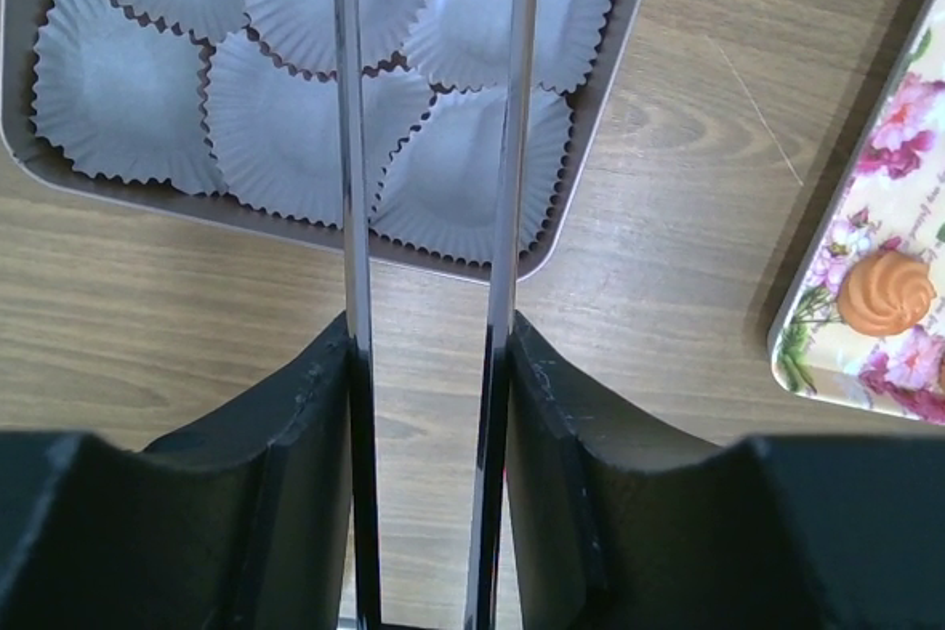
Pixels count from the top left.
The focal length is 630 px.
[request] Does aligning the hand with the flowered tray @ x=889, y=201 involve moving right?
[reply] Yep.
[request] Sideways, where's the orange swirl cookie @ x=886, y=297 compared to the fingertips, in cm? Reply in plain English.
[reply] The left/right displacement of the orange swirl cookie @ x=886, y=297 relative to the tool tip is 20 cm to the right.
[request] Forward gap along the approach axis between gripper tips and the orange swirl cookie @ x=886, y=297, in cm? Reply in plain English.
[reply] The along-axis distance from the fingertips to the orange swirl cookie @ x=886, y=297 works out to 8 cm.
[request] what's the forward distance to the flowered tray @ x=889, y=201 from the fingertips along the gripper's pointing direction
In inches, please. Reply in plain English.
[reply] Depth-wise, along the approach, the flowered tray @ x=889, y=201 lies in front of the fingers by 4 in.
